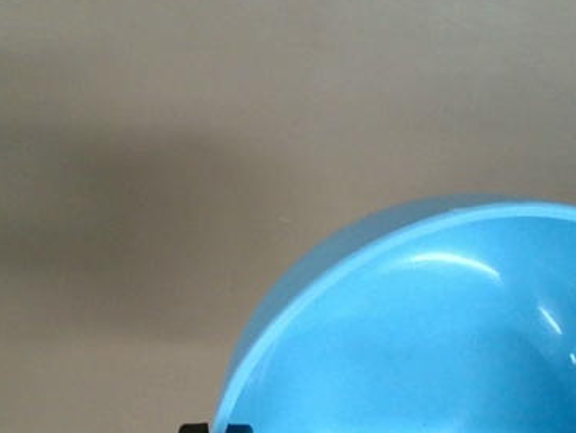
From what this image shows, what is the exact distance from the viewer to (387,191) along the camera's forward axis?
41.6 centimetres

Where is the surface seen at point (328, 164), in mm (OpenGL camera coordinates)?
(26, 33, -402)

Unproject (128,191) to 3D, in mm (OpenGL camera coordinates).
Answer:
(-101, 15, -385)

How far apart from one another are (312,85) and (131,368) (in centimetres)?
23.0

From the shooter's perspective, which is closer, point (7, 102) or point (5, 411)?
point (7, 102)

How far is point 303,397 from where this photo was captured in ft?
0.638

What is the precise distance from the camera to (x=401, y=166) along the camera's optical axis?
0.411 meters

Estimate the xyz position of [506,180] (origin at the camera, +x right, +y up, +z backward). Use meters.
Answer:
(0.149, 0.024, -0.428)

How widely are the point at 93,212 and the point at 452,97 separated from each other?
0.790 ft

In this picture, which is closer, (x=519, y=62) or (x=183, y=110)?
(x=183, y=110)

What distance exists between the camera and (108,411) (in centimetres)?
43.5

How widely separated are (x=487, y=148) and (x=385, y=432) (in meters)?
0.266

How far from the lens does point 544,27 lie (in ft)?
1.301

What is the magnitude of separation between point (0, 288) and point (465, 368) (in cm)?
31.0

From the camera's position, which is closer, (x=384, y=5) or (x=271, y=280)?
(x=384, y=5)

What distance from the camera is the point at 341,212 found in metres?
0.415

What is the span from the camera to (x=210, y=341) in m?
0.429

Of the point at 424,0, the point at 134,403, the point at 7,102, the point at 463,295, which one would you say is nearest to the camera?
the point at 463,295

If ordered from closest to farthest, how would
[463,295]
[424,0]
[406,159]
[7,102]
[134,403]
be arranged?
1. [463,295]
2. [7,102]
3. [424,0]
4. [406,159]
5. [134,403]

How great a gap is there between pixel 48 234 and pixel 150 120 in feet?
0.325

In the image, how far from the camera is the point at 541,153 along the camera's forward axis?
1.397 feet

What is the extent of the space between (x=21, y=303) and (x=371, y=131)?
0.836 ft

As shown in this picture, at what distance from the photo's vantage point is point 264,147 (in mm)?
391
